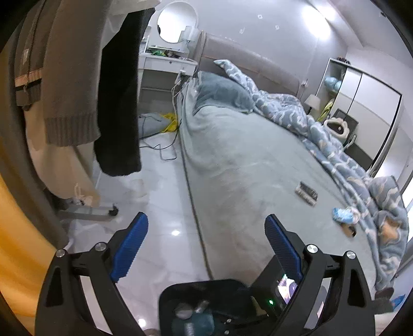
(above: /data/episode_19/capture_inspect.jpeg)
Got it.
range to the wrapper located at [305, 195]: 37.2 cm
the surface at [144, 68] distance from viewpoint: 112.2 cm
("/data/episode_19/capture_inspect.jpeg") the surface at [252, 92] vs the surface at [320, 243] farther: the surface at [252, 92]
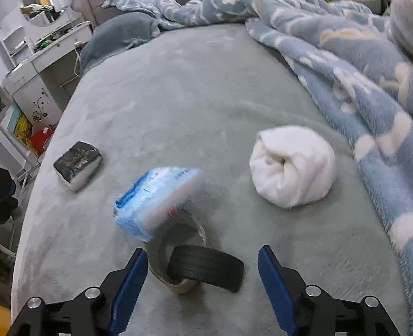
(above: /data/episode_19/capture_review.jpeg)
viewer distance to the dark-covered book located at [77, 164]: 22.1 cm
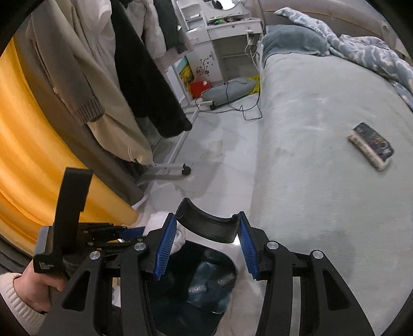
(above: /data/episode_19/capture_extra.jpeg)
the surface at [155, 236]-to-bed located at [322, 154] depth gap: 7.8 cm
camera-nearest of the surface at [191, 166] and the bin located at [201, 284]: the bin located at [201, 284]
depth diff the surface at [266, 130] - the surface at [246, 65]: -103.8 cm
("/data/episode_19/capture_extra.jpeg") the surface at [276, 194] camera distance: 17.7 cm
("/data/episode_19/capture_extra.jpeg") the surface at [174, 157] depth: 91.3 cm
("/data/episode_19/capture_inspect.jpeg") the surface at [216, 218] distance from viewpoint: 49.8 cm
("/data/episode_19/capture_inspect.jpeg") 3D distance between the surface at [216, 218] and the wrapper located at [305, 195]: 28.4 cm
